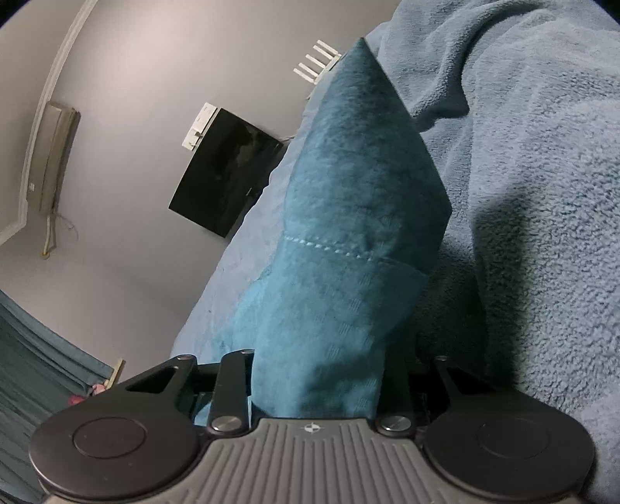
From the viewpoint of this photo, the surface at (321, 489) is 0.04m away.
From the surface at (90, 200) to the surface at (458, 473) it is 2.63m.
Depth-wise, the surface at (140, 353) exceeds the surface at (182, 116) by 0.35m.
Of the surface at (90, 200) and the surface at (150, 462), the camera is farther from the surface at (90, 200).
Between the surface at (458, 473) and the surface at (283, 73), the more distant from the lens is the surface at (283, 73).
